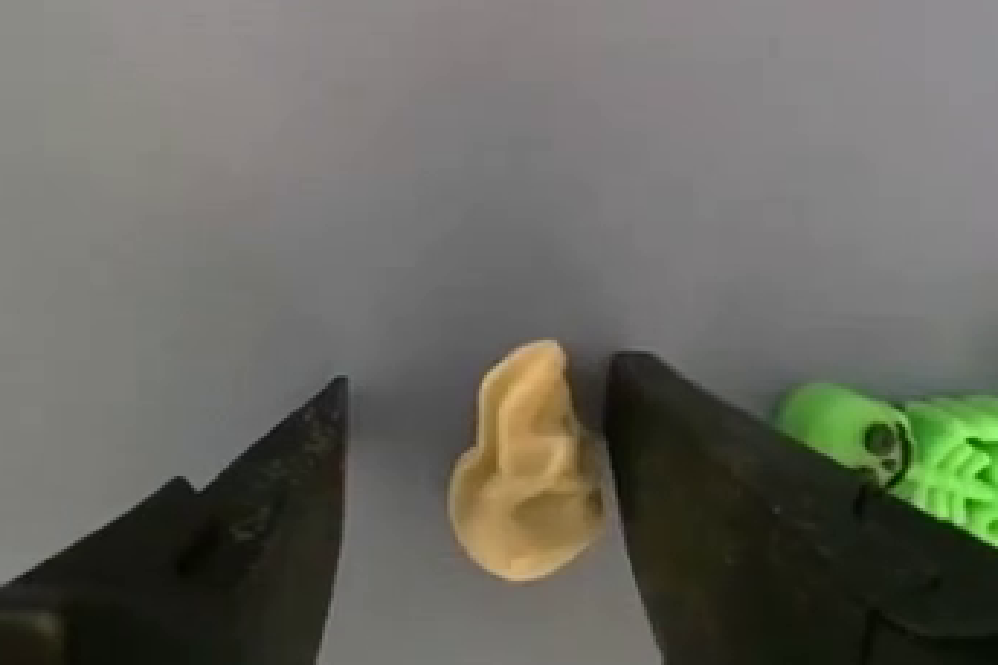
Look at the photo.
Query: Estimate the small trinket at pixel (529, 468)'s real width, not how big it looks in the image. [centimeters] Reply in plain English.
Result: To fit around the small trinket at pixel (529, 468), the fingers should spread 1.5 cm.
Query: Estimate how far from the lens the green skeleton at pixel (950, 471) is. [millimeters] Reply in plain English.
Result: In camera coordinates, the green skeleton at pixel (950, 471) has a depth of 96 mm.
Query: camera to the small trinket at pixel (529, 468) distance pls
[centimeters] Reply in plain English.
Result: Looking through the camera, the small trinket at pixel (529, 468) is about 9.7 cm away.
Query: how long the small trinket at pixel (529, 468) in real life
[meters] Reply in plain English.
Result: Based on the photo, the length of the small trinket at pixel (529, 468) is estimated at 0.023 m.
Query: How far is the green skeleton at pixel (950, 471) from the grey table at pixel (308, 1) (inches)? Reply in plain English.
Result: distance from the green skeleton at pixel (950, 471) to the grey table at pixel (308, 1) is roughly 3.3 in
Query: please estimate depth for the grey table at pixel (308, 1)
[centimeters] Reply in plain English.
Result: The grey table at pixel (308, 1) lies at roughly 10.2 cm from the camera.
